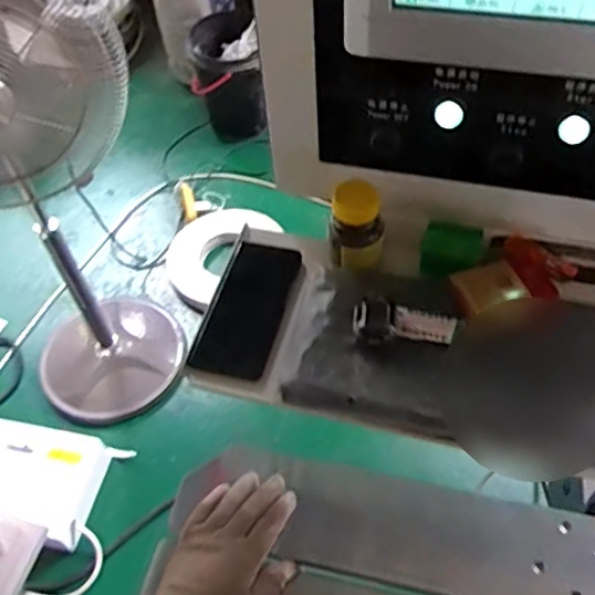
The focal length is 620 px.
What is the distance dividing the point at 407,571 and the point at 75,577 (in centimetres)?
121.9

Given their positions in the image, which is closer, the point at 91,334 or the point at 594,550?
the point at 594,550

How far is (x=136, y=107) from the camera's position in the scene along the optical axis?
2612mm

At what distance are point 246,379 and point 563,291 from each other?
13.53 inches

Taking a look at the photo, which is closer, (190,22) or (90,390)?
(90,390)

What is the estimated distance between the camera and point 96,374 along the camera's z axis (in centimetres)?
183.1

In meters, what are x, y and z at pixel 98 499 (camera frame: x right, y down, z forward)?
(-0.539, 0.548, 1.685)

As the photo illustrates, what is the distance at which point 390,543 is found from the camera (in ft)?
2.200

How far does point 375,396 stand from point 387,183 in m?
0.235

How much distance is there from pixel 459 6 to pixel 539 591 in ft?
1.795

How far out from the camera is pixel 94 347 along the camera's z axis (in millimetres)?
1854

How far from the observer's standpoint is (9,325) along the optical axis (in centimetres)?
196.8

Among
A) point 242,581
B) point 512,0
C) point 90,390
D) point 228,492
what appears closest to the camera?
point 512,0

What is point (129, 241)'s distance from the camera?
2213mm

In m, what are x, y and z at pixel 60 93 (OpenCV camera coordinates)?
(-0.406, -0.349, 1.062)

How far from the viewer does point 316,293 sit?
24.93 inches

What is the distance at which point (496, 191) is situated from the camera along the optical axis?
2.092 feet

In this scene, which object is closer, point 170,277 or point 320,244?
point 320,244

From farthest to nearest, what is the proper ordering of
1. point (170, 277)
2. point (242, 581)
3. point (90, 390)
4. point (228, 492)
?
point (170, 277)
point (90, 390)
point (228, 492)
point (242, 581)

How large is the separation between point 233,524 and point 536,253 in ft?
1.389

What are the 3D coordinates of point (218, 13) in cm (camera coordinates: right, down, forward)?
(-28.8, -103.2, 225.8)

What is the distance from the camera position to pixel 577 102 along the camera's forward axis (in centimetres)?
54.0

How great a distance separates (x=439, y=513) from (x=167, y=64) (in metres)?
2.401
